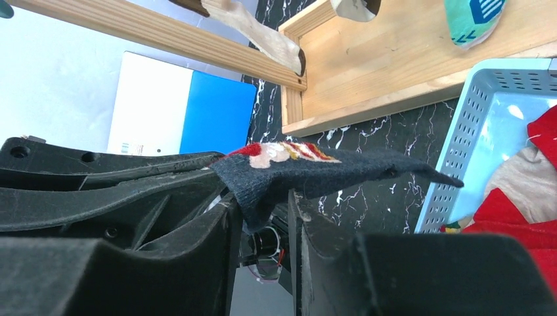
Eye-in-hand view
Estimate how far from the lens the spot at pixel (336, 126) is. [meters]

0.527 meters

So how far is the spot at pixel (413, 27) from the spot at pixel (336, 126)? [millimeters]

197 millimeters

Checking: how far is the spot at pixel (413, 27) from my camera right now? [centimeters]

44.1 centimeters

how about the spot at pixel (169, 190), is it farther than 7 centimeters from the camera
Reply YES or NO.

YES

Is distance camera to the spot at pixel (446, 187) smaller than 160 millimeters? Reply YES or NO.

NO

